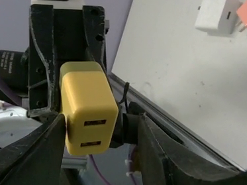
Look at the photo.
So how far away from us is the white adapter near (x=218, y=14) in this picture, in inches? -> 16.4 in
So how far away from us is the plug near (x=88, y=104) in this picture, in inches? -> 5.3 in
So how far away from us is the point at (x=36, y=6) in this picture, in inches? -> 9.0 in
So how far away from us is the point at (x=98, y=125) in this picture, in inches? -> 5.6 in
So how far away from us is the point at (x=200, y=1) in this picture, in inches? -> 19.9 in
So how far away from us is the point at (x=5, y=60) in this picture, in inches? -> 11.6 in
